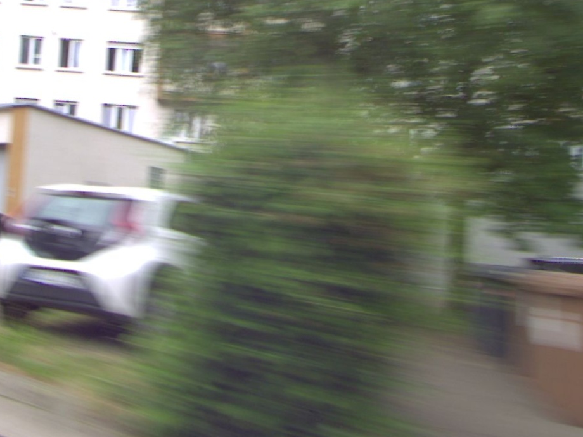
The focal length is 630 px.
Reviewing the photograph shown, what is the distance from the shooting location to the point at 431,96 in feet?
32.8

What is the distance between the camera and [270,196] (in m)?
3.41

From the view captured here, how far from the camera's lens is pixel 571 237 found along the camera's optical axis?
9685mm

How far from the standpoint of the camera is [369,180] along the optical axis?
3.37 metres

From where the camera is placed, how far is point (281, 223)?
3280 mm

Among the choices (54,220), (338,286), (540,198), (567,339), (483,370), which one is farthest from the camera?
(540,198)

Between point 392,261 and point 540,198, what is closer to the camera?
point 392,261

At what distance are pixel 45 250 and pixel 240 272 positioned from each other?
2.88m

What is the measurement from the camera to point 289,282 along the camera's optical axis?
3197 mm

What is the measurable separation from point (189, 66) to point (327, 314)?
24.3 ft

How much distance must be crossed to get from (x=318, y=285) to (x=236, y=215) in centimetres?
64

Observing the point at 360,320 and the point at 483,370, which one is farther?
the point at 483,370

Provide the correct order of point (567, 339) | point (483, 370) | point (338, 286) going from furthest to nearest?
1. point (483, 370)
2. point (567, 339)
3. point (338, 286)

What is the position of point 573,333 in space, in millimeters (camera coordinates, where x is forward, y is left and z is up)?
(4946, -2005, -798)

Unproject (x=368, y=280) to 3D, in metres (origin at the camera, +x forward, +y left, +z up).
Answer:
(3.40, -0.39, -0.32)

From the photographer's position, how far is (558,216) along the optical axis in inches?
381

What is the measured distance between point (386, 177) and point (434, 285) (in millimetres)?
723

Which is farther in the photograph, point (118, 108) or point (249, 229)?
point (118, 108)

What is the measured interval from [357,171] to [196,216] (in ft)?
3.10

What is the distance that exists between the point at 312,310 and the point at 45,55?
86.1ft

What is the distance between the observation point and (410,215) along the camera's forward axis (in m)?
3.26

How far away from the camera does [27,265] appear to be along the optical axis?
18.0 ft

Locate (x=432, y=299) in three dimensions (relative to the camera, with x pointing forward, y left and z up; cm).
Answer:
(345, -72, -41)
